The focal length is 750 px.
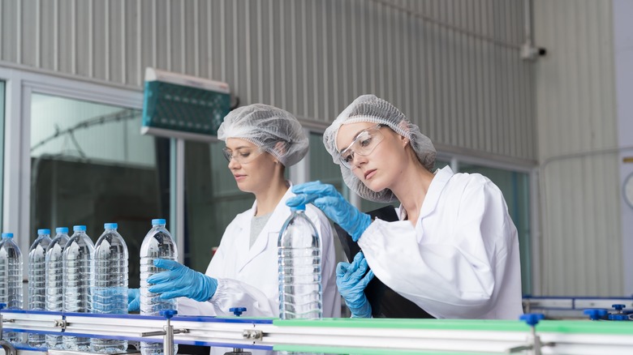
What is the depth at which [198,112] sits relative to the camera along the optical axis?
4.55 metres

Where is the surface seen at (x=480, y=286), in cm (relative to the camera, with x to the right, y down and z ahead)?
(39, 26, 176)

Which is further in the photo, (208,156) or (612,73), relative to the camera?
(612,73)

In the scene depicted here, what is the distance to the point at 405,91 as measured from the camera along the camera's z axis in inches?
245

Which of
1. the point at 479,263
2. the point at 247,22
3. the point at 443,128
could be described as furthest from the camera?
the point at 443,128

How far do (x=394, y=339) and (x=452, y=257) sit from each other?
35cm

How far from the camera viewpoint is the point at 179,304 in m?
2.41

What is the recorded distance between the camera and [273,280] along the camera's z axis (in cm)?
253

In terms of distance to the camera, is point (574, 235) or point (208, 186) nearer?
point (208, 186)

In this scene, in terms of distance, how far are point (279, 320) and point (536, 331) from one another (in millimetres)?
573

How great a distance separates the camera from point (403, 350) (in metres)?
1.44

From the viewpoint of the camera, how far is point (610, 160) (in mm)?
7109

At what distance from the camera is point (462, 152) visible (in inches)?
264

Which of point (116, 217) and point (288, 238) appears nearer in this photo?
point (288, 238)

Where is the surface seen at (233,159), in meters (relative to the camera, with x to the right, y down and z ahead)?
(-0.30, -0.07, 2.74)

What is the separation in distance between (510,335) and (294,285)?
1.97 ft

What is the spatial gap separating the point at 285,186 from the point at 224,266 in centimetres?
37

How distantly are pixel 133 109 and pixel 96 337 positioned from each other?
2.47 meters

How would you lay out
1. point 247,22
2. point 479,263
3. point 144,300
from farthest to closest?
1. point 247,22
2. point 144,300
3. point 479,263

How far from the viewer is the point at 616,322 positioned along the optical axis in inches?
51.4

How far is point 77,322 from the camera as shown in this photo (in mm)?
2141

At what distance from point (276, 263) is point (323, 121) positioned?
2980mm

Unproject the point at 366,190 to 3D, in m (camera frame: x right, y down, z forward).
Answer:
(0.18, 0.04, 2.64)
